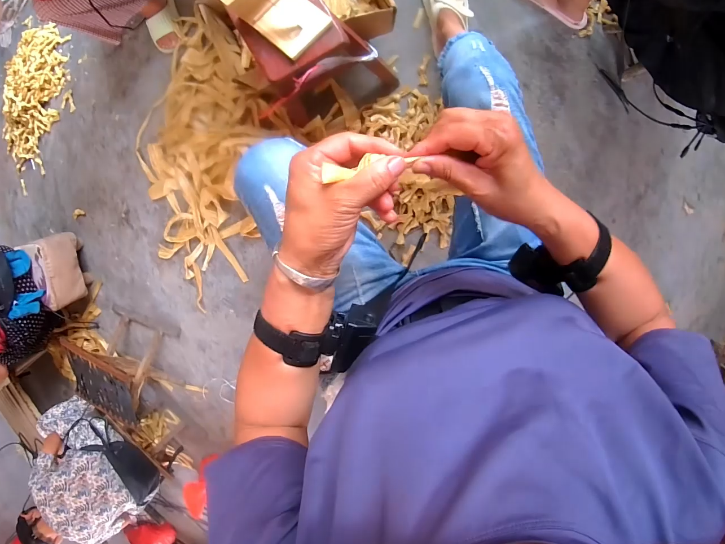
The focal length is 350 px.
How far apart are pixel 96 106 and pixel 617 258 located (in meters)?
1.43

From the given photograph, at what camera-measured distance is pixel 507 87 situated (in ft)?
1.13

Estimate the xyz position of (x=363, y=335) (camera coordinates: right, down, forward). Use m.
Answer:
(0.002, 0.060, 0.323)

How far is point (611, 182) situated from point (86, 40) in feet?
6.16

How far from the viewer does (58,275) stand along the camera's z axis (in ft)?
2.90

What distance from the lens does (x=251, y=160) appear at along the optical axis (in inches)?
14.62

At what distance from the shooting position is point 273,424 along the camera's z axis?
1.025 ft

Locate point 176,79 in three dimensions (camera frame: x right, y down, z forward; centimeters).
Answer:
(-50.5, -53.8, 75.5)

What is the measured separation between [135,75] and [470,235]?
105.6cm

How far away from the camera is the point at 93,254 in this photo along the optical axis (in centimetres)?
107.3

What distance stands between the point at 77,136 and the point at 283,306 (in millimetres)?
1265

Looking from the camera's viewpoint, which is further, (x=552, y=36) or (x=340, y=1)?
(x=552, y=36)

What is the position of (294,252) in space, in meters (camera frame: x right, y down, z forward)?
(-0.051, -0.015, 0.256)

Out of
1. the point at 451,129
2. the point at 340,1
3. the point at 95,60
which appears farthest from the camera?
the point at 95,60

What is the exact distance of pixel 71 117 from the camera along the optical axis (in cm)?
86.9

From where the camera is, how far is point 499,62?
36.1cm

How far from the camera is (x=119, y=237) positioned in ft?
3.36

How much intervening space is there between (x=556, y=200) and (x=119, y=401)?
123.1 centimetres

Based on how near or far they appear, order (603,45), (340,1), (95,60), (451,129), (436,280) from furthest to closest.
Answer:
(95,60) → (603,45) → (340,1) → (436,280) → (451,129)

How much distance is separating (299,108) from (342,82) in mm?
158

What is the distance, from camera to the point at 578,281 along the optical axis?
274 millimetres

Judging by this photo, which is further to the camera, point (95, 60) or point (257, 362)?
point (95, 60)
